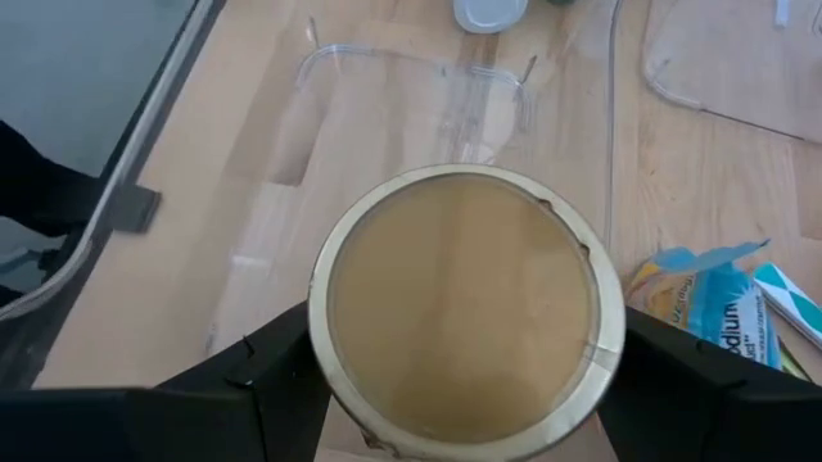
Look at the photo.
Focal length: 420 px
<question>How far is the tan round can from my fingertips?</question>
<answer>3.0 centimeters</answer>
